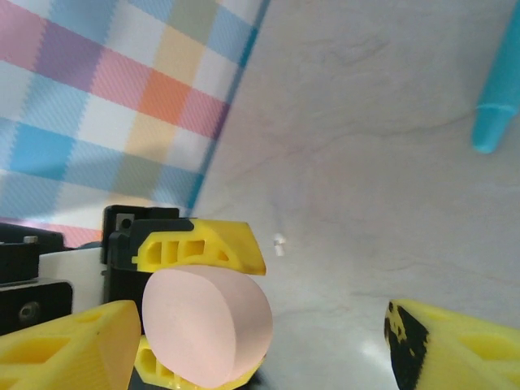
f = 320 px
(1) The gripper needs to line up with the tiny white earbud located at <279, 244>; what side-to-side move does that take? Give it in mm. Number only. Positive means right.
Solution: 31
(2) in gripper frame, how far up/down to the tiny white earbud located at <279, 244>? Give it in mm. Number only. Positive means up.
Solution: -198
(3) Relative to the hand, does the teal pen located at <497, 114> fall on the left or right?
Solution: right
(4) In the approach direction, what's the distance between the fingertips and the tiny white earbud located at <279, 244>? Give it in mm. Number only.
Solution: 323
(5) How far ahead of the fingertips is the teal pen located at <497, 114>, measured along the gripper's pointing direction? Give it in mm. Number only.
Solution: 204
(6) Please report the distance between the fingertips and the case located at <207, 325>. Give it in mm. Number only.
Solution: 28
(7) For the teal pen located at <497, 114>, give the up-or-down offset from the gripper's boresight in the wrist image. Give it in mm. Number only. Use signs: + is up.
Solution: 16
